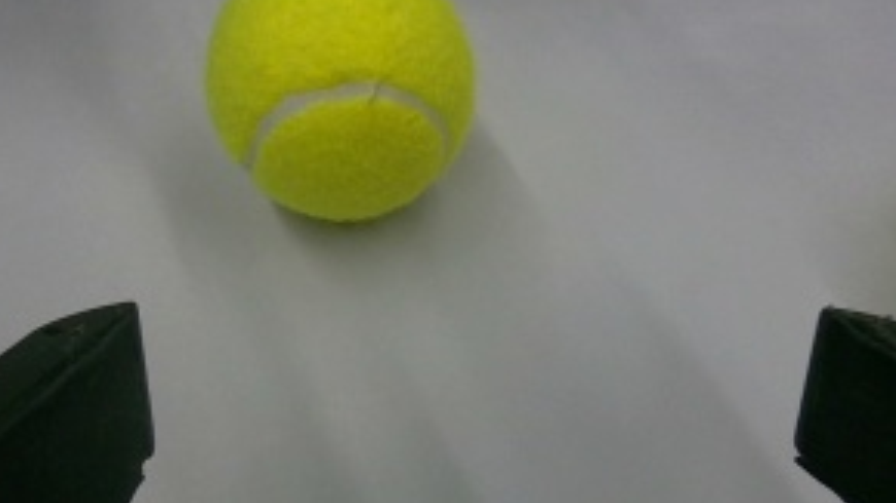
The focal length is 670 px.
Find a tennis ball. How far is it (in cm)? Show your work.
Location: (341, 75)
Opposite edges: (208, 81), (471, 81)
Apparent size = 471 - 208 = 263 px
Physical size ~ 6.1 cm
Distance = focal length * physical size / apparent size = 670 * 6.1 / 263 = 15.5 cm
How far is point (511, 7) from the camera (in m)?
0.243
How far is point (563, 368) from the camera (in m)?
0.172
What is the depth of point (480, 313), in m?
0.179
